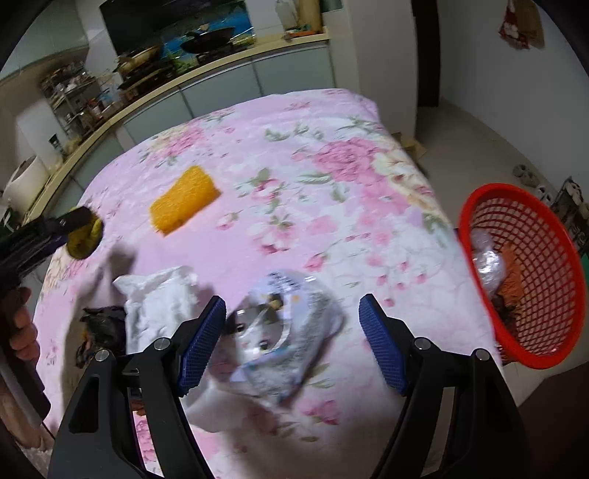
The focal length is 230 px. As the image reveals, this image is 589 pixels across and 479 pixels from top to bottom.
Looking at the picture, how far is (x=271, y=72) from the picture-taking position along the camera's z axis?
86.0 centimetres

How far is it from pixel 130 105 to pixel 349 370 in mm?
1322

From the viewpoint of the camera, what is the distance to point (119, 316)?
4.16 inches

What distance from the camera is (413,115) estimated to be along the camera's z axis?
89.2cm

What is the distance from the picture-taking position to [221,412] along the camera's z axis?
0.350 feet

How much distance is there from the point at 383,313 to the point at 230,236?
0.140 m

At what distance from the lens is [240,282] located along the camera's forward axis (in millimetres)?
161

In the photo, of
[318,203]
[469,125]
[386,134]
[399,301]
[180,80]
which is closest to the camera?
[399,301]

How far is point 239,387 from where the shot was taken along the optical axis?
0.095 metres

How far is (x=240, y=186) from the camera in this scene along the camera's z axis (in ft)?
0.744

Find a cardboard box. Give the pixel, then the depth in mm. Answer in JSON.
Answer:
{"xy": [411, 144], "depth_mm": 931}

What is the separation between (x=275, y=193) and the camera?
0.206 meters

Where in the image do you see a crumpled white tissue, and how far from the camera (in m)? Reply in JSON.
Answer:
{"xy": [158, 299], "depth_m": 0.120}

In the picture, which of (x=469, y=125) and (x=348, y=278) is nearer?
(x=348, y=278)

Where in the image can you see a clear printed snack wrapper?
(287, 324)

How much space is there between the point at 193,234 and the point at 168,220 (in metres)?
0.035

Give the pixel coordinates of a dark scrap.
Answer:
(103, 324)

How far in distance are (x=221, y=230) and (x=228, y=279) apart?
53 millimetres

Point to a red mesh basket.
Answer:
(552,287)

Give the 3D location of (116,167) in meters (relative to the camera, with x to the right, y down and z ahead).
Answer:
(-0.393, -0.166, 0.373)

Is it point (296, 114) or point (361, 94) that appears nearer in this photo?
point (296, 114)

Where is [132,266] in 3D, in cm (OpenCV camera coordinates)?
(-17.2, 2.6, 19.9)
